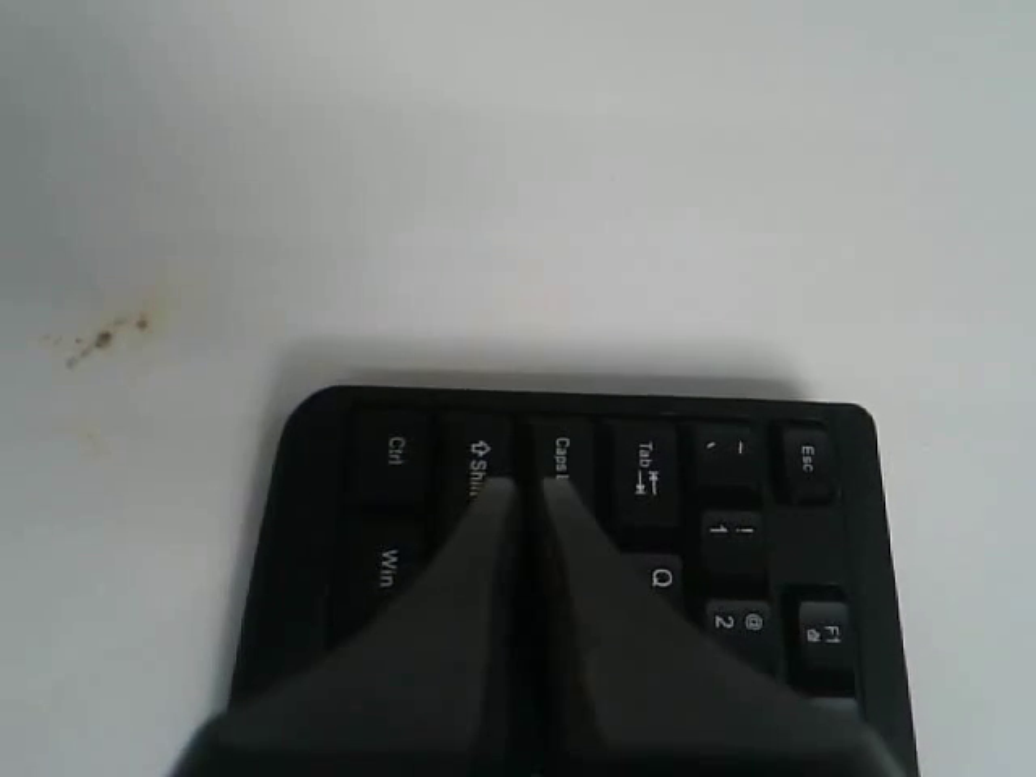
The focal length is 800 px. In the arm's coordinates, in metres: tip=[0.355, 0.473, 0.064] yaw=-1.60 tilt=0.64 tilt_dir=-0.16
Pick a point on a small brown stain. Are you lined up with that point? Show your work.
Small brown stain: pixel (106, 337)
Going straight down, the gripper lands at: (486, 580)
Gap right in the image ≈ -0.094 m
Gap up in the image ≈ 0.055 m
Image right, in the arm's axes = (cos(yaw), sin(yaw)) = (cos(-1.60), sin(-1.60)) = (-0.029, -1.000)
Image up, in the arm's axes = (-sin(yaw), cos(yaw)) = (1.000, -0.029)
Move = gap right × image right + gap up × image up = -0.094 × (-0.029, -1.000) + 0.055 × (1.000, -0.029) = (0.058, 0.092) m
Target = tip + move = (0.355, 0.473) + (0.058, 0.092) = (0.413, 0.565) m
Length of the move = √(0.058² + 0.092²) = 0.109 m
Lined up (within 0.02 m)? 0.109 ≥ 0.02, so no
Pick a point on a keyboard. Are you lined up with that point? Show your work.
Keyboard: pixel (738, 544)
Going straight down, the gripper lands at: (486, 580)
Gap right in the image ≈ 0.054 m
Gap up in the image ≈ 0.009 m
Image right, in the arm's axes = (cos(yaw), sin(yaw)) = (cos(-1.60), sin(-1.60)) = (-0.029, -1.000)
Image up, in the arm's axes = (-sin(yaw), cos(yaw)) = (1.000, -0.029)
Move = gap right × image right + gap up × image up = 0.054 × (-0.029, -1.000) + 0.009 × (1.000, -0.029) = (0.007, -0.054) m
Target = tip + move = (0.355, 0.473) + (0.007, -0.054) = (0.362, 0.419) m
Length of the move = √(0.007² + (-0.054)²) = 0.054 m
Lined up (within 0.02 m)? 0.054 ≥ 0.02, so no
